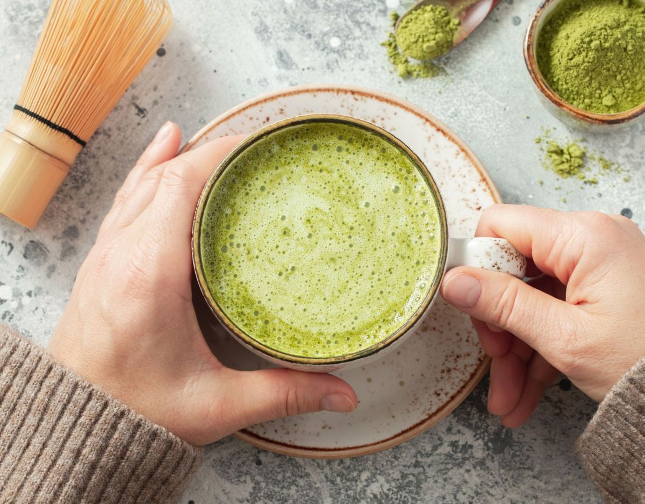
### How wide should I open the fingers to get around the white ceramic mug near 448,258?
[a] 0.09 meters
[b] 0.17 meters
a

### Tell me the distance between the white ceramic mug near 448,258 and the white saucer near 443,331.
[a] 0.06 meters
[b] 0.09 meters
a

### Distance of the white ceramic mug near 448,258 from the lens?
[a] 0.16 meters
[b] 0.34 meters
b

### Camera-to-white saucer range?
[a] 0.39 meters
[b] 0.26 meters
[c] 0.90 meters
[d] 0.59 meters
a

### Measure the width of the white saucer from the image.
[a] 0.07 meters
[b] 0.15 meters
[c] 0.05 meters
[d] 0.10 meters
b

